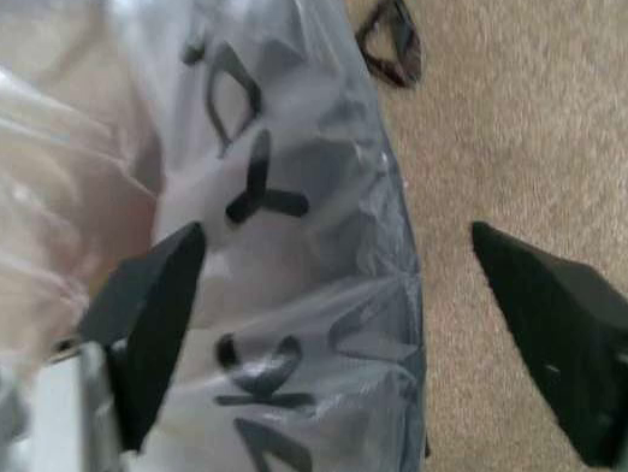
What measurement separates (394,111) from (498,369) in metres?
0.184

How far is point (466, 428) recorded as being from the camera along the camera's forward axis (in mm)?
321

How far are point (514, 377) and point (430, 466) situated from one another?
8.7 cm

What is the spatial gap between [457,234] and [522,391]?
106mm

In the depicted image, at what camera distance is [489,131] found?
337mm

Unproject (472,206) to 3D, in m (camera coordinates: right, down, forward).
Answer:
(0.133, -0.019, 0.334)

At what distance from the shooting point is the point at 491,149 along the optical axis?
33.6 centimetres

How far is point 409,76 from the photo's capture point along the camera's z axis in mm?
353

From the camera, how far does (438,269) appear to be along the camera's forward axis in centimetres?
33.5

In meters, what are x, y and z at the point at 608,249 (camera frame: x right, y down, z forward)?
(0.230, 0.008, 0.313)

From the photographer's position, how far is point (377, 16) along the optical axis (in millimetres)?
361

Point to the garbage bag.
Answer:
(276, 307)

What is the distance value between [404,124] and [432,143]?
27mm

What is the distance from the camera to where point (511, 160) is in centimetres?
33.2

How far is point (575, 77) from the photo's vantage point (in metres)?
0.328
